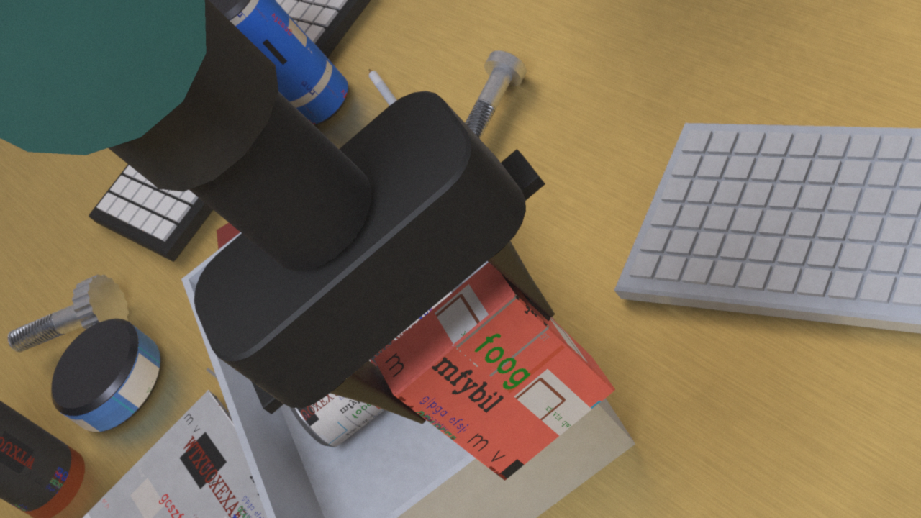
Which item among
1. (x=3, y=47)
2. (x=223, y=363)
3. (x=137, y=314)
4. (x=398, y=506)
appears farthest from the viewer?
(x=137, y=314)

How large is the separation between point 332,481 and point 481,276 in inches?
16.96

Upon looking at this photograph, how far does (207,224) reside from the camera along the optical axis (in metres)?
1.196

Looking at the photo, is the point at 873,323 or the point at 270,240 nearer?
the point at 270,240

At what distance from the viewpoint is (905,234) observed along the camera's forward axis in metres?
0.817

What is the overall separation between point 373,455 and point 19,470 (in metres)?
0.281

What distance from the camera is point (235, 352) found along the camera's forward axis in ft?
1.631

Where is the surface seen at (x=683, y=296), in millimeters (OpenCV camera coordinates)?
(134, 22, 880)

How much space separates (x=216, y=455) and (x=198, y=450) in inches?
0.80

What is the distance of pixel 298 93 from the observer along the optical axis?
1.160 m

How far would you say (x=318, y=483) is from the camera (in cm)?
96.5

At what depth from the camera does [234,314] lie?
508mm

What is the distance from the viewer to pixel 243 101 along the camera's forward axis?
0.439 meters

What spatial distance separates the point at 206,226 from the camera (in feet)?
3.923

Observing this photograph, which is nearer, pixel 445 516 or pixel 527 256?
pixel 445 516

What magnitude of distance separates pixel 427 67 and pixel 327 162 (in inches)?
27.29

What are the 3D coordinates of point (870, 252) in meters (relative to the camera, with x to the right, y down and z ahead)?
(0.230, -0.004, 0.823)
